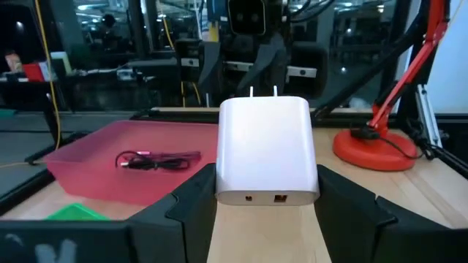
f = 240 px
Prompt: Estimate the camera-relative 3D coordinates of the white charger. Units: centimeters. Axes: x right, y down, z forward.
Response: (1.1, 1.1, 9.2)

